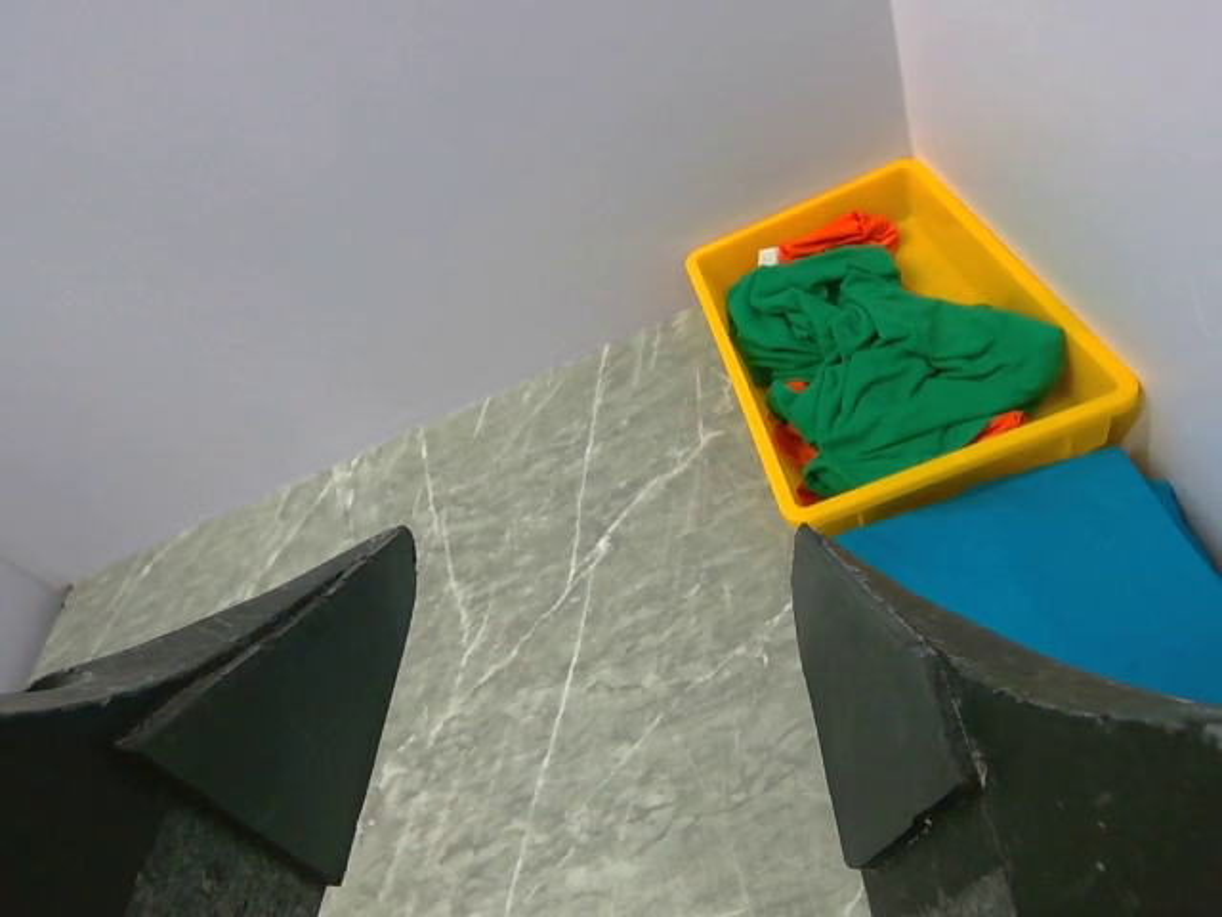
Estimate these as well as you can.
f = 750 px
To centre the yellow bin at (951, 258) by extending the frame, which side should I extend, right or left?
right

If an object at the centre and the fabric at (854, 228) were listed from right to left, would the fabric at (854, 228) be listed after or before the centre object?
before

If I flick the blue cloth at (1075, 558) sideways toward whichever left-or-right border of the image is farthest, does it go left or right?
left

